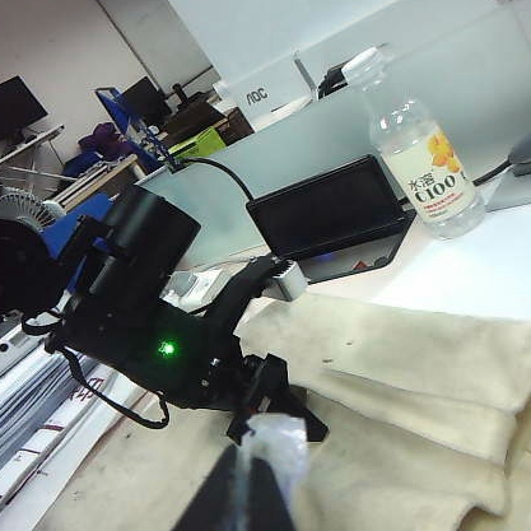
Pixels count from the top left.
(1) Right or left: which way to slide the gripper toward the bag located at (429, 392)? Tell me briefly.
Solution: Right!
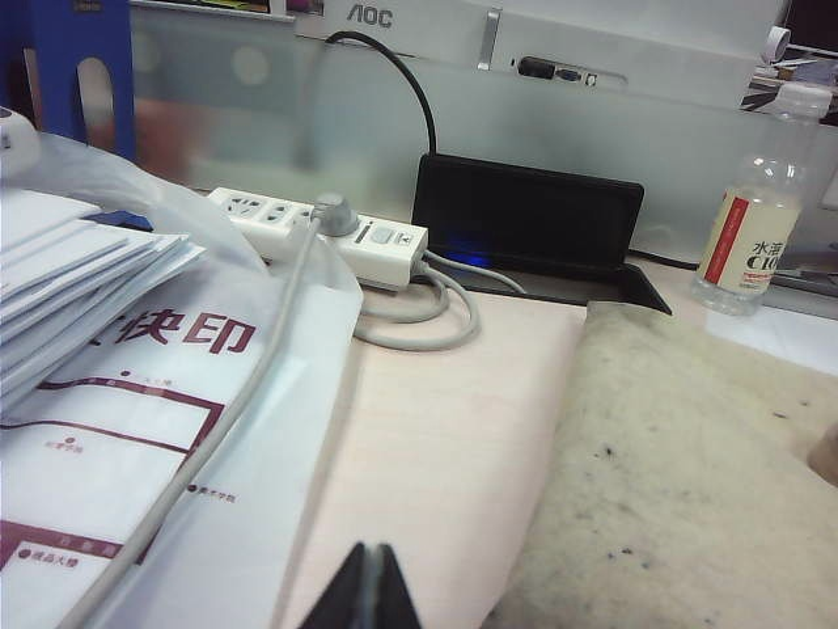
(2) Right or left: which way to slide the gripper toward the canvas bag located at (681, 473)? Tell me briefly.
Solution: Right!
